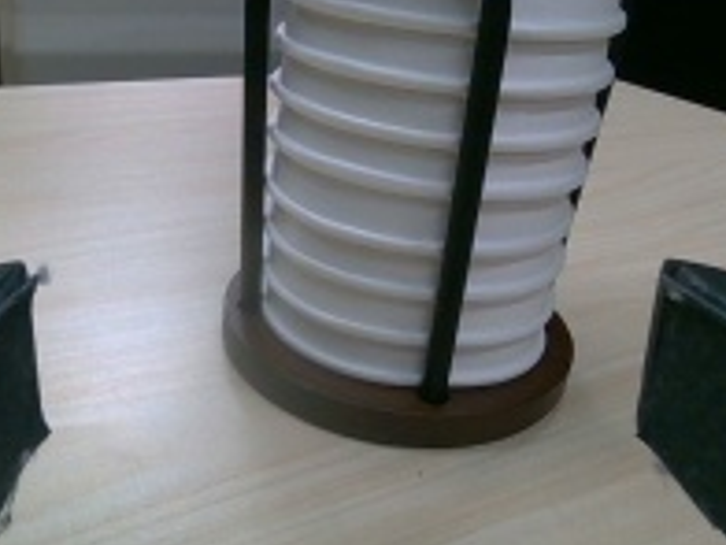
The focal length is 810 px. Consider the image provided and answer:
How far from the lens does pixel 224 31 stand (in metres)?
1.678

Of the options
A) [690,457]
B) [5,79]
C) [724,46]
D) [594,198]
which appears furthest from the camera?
[5,79]

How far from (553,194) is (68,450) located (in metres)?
0.136

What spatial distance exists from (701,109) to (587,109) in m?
0.464

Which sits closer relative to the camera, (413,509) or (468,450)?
(413,509)

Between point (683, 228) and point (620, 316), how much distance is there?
0.112 meters

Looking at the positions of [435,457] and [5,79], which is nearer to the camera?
[435,457]

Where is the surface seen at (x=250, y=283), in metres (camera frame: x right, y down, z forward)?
(-0.034, 0.003, 0.237)

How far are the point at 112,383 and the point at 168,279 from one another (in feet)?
0.211

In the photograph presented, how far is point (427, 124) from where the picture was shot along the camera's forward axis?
0.186 m

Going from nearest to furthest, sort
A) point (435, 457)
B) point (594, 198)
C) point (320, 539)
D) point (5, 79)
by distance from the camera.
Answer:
point (320, 539)
point (435, 457)
point (594, 198)
point (5, 79)

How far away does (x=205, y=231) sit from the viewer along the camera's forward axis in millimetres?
318

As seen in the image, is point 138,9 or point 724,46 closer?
point 724,46

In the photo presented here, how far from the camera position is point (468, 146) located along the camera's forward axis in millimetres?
183

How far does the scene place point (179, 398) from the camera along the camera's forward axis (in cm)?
21.8

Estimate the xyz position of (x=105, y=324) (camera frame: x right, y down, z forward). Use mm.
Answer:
(-82, 17, 248)

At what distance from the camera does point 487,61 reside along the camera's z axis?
0.173 m

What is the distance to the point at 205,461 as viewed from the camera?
198 mm

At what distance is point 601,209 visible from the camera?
397 mm

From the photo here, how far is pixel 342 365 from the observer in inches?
8.57

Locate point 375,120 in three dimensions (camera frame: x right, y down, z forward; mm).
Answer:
(2, -35, 189)

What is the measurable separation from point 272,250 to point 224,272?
2.69 inches

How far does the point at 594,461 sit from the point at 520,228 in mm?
67
